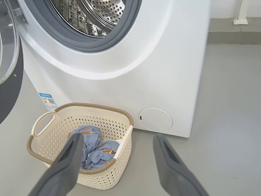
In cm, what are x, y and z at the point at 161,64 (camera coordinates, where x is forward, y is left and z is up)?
(42.4, -6.9, 7.7)

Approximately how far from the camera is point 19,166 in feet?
1.829

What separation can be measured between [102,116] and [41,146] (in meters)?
0.205

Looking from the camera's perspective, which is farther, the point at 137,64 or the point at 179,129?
the point at 179,129

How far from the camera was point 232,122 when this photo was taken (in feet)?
1.988

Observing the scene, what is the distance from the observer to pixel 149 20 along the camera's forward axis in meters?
0.387

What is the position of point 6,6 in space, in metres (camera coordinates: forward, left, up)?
(0.421, 0.309, 0.230)

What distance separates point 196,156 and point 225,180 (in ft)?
0.302

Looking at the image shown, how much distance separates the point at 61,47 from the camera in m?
0.507

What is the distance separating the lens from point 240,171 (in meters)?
0.472

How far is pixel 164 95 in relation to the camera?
47.9 centimetres

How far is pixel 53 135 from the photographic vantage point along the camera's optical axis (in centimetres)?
54.6

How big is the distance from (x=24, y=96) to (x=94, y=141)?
0.634 metres

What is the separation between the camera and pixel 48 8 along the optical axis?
470 mm

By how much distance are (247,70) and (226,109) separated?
29.5 centimetres

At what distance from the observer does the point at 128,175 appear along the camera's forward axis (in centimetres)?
49.2

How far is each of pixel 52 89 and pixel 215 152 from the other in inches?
22.48

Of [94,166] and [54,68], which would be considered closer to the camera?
[94,166]

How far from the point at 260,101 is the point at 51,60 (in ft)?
2.401

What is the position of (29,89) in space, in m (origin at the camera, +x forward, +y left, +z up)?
(0.960, 0.572, 0.047)

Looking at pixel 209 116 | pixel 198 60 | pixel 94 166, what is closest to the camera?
pixel 198 60

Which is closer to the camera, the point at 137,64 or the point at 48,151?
the point at 137,64

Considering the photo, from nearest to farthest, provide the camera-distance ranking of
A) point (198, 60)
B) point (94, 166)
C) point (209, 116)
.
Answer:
point (198, 60)
point (94, 166)
point (209, 116)
